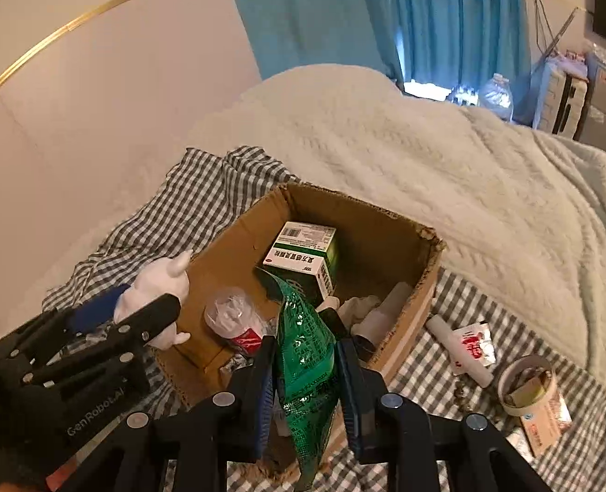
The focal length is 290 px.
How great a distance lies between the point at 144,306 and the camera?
14.6cm

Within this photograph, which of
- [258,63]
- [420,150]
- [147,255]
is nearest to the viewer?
[147,255]

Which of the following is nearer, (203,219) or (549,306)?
(549,306)

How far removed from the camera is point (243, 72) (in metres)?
0.811

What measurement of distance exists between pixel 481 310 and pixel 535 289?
96 millimetres

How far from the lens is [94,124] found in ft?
1.652

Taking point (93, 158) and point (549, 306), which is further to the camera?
point (93, 158)

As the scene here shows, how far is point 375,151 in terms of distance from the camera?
1.809ft

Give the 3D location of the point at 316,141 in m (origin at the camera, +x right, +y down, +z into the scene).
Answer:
(0.028, -0.227, 0.594)

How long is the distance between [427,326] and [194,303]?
30.5 centimetres

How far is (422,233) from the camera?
273mm

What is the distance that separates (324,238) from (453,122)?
0.501 m

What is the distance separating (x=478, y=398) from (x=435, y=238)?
22.9 centimetres

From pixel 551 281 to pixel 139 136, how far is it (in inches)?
36.28

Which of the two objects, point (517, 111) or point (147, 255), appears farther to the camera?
point (517, 111)

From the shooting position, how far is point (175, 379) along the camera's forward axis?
0.750 feet

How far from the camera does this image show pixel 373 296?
36.2 centimetres

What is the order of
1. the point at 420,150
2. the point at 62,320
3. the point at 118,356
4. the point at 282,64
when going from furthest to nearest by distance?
the point at 282,64 → the point at 420,150 → the point at 62,320 → the point at 118,356

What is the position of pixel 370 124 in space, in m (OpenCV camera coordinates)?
(0.150, -0.280, 0.599)

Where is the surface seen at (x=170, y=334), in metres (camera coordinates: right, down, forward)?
(-0.087, 0.056, 0.165)

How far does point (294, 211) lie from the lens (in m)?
0.400

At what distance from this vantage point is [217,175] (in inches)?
21.59

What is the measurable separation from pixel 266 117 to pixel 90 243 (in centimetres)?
50.2
